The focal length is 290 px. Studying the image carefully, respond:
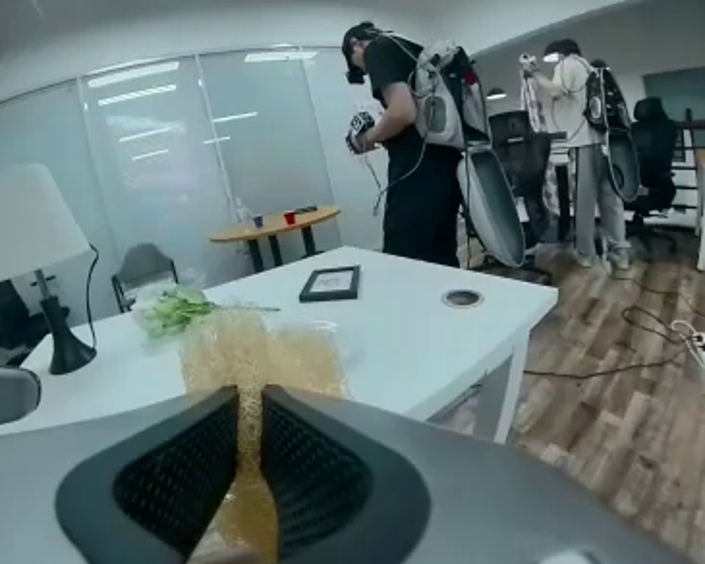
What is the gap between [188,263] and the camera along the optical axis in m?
2.234

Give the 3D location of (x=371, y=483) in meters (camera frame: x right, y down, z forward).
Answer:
(0.006, 0.043, 0.059)

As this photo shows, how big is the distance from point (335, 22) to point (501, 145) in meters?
2.469

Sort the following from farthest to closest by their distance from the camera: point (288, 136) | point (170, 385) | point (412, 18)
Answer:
point (412, 18) → point (288, 136) → point (170, 385)

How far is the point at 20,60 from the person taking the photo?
974 millimetres

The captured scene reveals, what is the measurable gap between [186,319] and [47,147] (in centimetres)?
256.8

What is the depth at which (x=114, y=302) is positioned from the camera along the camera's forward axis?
1.916m

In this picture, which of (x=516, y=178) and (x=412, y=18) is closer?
(x=516, y=178)

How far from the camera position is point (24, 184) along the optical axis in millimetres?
238

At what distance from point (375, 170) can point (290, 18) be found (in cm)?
189.1

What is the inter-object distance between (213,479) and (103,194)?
8.724ft

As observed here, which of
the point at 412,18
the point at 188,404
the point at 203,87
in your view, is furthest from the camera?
the point at 412,18

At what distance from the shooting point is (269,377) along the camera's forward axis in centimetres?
11.3

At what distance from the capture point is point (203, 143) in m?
2.140

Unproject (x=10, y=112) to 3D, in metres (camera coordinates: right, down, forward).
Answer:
(-2.724, -1.401, 1.076)

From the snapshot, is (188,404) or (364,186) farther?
(364,186)

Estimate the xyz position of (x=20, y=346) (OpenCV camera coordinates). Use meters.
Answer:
(-2.343, 0.589, 1.244)

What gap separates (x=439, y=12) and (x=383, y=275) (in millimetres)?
4251

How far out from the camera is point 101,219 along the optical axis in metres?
1.755

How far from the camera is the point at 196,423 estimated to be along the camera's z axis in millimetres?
74

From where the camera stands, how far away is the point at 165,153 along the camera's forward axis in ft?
6.446

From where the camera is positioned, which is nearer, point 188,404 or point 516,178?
point 188,404

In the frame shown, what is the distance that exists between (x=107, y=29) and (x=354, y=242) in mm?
3221
